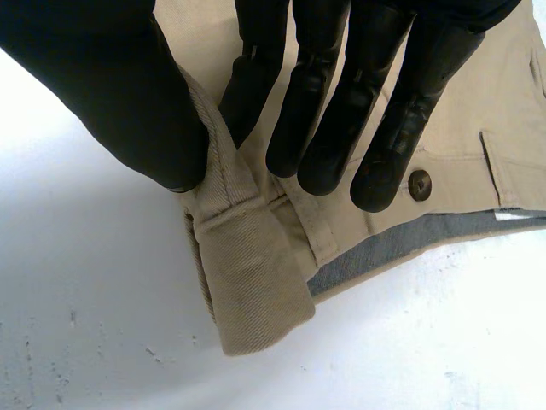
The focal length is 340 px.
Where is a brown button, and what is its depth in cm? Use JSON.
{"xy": [418, 183], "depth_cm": 21.9}
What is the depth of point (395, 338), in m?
0.181
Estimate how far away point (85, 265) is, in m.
0.134
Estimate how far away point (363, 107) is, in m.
0.121
